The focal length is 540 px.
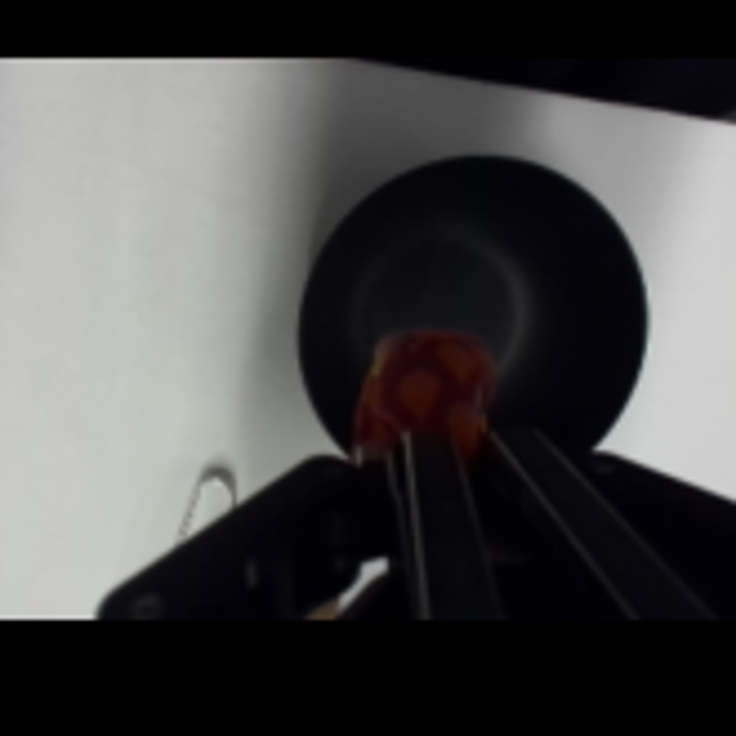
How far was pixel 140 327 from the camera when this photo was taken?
0.309 meters

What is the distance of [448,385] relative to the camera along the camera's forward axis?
0.439 ft

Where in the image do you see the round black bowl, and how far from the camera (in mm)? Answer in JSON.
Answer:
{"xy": [559, 287], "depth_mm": 317}

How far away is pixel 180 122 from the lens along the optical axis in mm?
289

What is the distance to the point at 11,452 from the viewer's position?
0.314m

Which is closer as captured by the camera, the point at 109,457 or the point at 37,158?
the point at 37,158

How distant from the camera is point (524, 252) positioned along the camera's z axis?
317mm

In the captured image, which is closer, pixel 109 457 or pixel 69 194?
pixel 69 194

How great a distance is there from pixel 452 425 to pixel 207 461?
239 mm

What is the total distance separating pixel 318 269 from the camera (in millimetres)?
258

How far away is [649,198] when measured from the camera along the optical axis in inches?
13.19

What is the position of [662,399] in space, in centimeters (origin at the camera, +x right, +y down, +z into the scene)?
(18.7, 2.0, 36.4)

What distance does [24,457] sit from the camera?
0.316 m

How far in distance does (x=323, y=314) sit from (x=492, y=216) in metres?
0.111

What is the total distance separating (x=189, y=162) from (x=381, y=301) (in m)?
0.136

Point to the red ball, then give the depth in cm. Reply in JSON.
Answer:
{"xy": [421, 390], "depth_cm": 13.3}

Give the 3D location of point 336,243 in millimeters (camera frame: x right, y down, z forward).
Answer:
(-15, -61, 259)

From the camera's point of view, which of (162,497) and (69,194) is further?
(162,497)

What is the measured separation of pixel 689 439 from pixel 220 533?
14.35 inches
